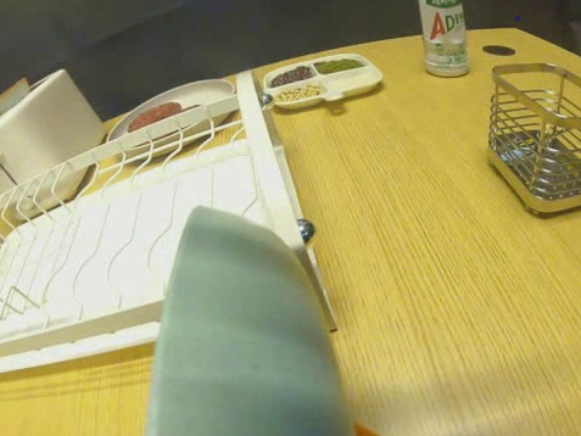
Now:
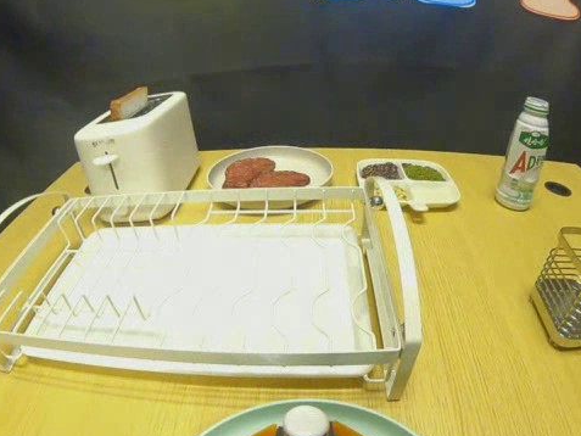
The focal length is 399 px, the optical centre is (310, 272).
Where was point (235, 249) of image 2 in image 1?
[140, 201]
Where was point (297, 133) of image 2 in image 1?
[202, 69]
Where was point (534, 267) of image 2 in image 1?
[485, 127]
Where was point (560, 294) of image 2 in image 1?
[523, 148]
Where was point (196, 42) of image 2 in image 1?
[69, 19]
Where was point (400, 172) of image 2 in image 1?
[313, 71]
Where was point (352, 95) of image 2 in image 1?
[245, 17]
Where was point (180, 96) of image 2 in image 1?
[58, 75]
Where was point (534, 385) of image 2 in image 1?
[520, 271]
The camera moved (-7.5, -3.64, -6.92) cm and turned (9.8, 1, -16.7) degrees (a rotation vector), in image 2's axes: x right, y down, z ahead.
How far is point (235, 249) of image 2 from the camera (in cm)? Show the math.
Same point in image 1: (140, 201)
Lens distortion: too large to triangulate
Depth ≈ 47.0 cm
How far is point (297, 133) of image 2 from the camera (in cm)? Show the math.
Same point in image 1: (202, 69)
Lens distortion: too large to triangulate
Depth ≈ 82.1 cm
